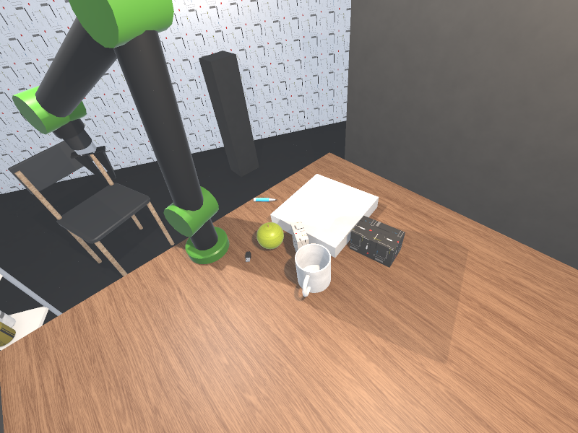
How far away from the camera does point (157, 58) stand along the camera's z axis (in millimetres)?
472

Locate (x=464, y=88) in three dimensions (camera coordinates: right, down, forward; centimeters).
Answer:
(48.7, -35.5, 79.3)

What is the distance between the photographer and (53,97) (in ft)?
2.01

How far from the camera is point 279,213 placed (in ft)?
2.94

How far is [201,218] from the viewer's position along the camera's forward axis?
0.74 metres

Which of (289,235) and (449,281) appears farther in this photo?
(289,235)

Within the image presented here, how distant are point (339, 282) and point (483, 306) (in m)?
0.33

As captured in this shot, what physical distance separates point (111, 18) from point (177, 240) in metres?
1.99

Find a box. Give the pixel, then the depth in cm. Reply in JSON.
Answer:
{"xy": [376, 240], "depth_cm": 74.3}

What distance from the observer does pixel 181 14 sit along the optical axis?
7.669 ft

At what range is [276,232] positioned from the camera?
2.663ft

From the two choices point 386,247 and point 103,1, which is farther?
point 386,247

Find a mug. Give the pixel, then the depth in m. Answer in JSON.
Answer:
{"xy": [313, 263], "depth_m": 0.789}

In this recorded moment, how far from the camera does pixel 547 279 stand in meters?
0.70

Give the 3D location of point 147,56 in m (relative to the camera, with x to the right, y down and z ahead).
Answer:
(-0.227, -0.256, 0.458)

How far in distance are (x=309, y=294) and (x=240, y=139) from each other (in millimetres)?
2049

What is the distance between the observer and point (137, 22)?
0.41 metres

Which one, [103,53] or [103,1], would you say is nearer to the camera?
[103,1]

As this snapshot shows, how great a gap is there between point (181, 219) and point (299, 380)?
0.46 meters
